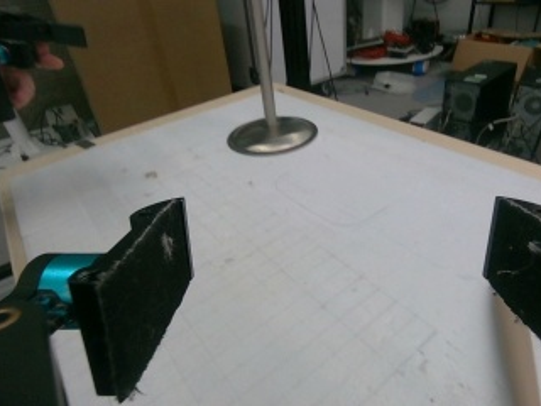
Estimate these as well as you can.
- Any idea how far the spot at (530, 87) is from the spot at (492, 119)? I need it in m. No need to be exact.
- around 0.24 m
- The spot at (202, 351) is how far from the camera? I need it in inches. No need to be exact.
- around 11 in
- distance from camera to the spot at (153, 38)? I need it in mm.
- around 1979 mm
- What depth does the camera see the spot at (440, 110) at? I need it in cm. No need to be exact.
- around 182 cm
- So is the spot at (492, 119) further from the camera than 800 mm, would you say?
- yep
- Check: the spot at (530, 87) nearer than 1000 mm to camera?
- nope
